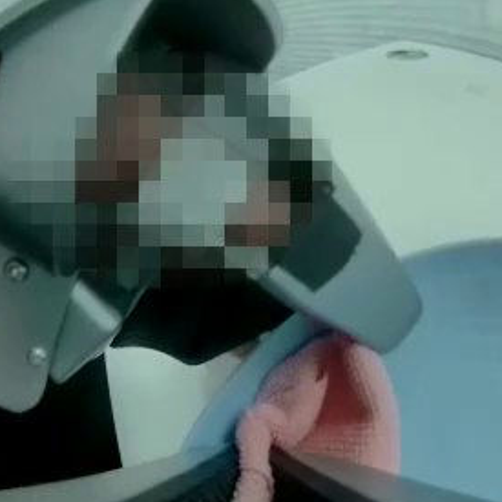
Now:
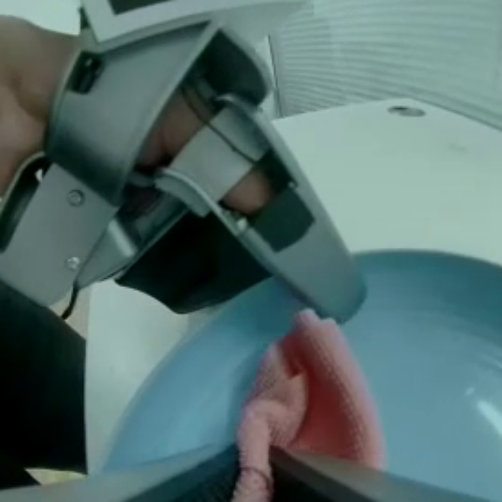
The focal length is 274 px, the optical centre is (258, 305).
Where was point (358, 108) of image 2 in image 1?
[352, 59]
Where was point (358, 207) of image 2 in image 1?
[383, 177]
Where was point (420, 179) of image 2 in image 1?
[445, 133]
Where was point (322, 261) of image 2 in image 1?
[370, 287]
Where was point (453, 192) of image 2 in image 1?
[485, 144]
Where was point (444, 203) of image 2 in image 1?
[479, 159]
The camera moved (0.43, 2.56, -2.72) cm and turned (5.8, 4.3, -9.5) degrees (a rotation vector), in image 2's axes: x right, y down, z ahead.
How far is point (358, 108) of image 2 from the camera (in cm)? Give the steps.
Match in image 1: (352, 59)
Lens distortion: too large to triangulate
Estimated depth ≈ 42.7 cm
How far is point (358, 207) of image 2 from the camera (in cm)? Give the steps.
Match in image 1: (383, 177)
Lens distortion: too large to triangulate
Estimated depth ≈ 22.8 cm
